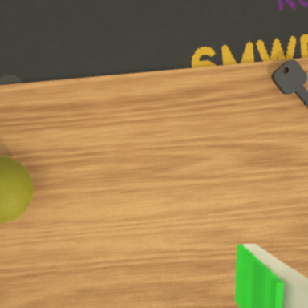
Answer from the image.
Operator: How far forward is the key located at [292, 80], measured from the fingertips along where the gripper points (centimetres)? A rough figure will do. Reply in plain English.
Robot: The forward offset of the key located at [292, 80] from the gripper's fingertips along the tool axis is 9 centimetres.
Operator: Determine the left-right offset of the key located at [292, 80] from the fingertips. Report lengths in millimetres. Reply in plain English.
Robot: Taken left-right from the claw, the key located at [292, 80] is located 118 millimetres to the right.
